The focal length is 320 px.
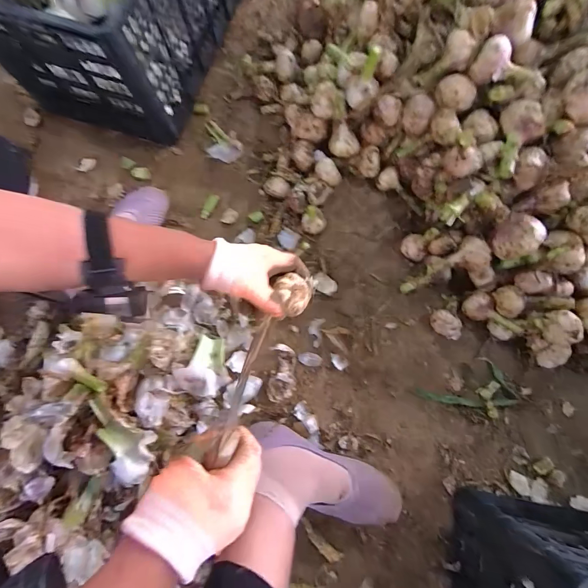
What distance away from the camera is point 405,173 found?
577 mm

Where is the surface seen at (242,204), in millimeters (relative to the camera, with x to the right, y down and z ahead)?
(-99, -171, 606)

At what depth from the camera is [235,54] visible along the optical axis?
2.237 ft

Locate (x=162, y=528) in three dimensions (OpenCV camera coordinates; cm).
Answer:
(-9.7, 17.3, 23.3)

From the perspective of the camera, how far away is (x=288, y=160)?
23.52 inches

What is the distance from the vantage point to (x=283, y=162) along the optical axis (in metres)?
0.589

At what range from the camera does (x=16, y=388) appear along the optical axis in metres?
0.515

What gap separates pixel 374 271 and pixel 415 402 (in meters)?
0.231

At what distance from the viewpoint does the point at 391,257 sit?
1.893 ft

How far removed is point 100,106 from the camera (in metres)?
0.596

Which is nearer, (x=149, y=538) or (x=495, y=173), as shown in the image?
(x=149, y=538)

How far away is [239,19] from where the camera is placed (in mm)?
693

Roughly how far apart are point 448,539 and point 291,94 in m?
0.802

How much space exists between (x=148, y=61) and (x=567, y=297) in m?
0.747

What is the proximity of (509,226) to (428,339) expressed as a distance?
21.1 cm

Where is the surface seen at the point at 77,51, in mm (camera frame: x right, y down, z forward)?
(-317, -355, 463)

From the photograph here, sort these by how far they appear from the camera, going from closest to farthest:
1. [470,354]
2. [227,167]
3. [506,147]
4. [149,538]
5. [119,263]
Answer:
[149,538]
[119,263]
[506,147]
[470,354]
[227,167]

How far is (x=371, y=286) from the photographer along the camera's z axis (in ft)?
1.849

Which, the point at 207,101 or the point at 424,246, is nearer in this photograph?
the point at 424,246

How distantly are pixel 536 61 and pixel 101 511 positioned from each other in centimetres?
92.9

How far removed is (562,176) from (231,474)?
0.553 m

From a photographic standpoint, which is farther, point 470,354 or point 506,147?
point 470,354

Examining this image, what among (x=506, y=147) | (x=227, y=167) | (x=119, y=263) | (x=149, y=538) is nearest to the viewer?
(x=149, y=538)
